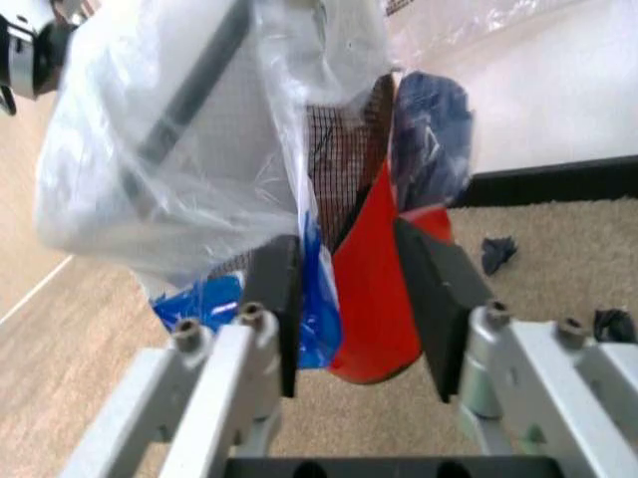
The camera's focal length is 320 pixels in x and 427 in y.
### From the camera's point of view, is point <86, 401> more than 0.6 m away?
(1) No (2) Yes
2

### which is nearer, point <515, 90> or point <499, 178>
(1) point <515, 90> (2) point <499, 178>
1

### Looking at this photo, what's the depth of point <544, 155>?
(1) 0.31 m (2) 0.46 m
2

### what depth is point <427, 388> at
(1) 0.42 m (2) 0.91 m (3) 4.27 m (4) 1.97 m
1

